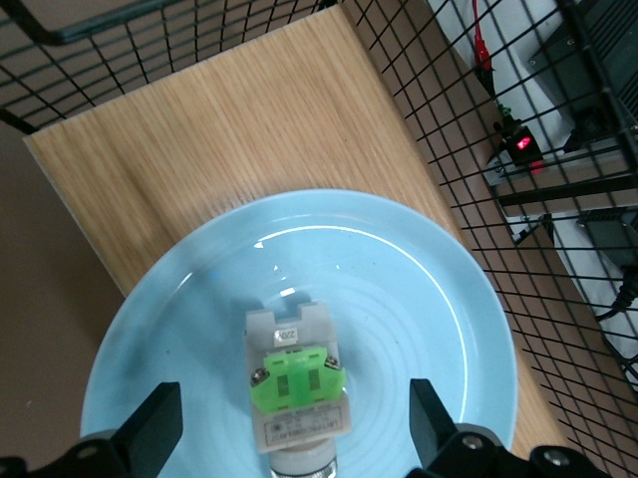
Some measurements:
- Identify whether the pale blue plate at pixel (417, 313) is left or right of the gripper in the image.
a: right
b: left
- a: right
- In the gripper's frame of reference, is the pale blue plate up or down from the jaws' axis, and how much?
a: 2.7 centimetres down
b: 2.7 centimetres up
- b: 2.7 centimetres up
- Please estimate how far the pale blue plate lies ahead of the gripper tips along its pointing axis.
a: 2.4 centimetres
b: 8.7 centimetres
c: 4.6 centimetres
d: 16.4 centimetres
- a: 2.4 centimetres
